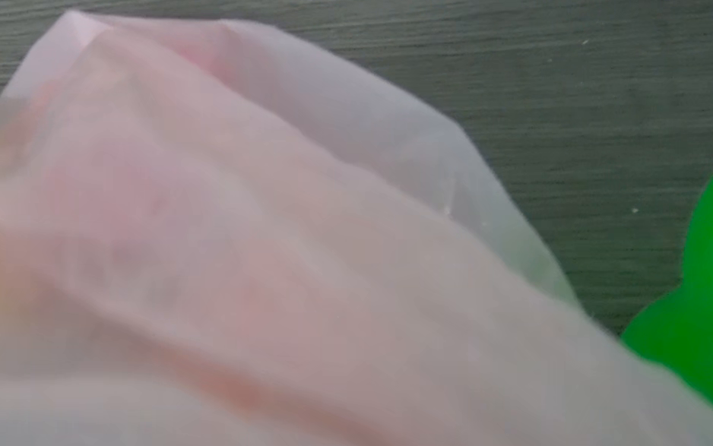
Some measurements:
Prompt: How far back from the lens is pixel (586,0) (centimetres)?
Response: About 23.5 cm

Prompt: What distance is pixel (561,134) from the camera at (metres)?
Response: About 0.218 m

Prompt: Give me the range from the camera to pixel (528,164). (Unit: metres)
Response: About 0.214 m

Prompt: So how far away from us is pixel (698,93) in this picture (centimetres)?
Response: About 22.8 cm

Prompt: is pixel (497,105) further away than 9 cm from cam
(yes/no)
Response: Yes

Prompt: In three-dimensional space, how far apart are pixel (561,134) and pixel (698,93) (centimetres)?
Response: About 4.8 cm

